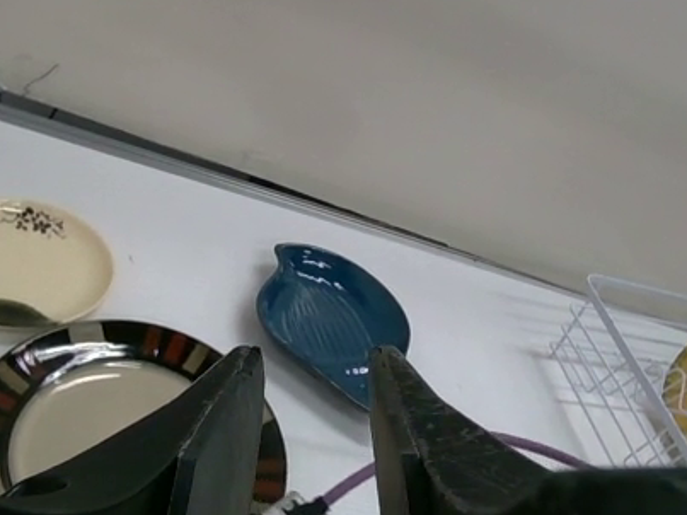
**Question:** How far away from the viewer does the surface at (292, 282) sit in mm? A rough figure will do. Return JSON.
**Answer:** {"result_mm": 647}

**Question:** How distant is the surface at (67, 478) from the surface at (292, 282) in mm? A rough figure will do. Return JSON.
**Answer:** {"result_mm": 573}

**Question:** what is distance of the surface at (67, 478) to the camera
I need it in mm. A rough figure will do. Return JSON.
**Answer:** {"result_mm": 74}

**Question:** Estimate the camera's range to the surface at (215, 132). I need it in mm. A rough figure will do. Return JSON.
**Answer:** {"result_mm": 767}

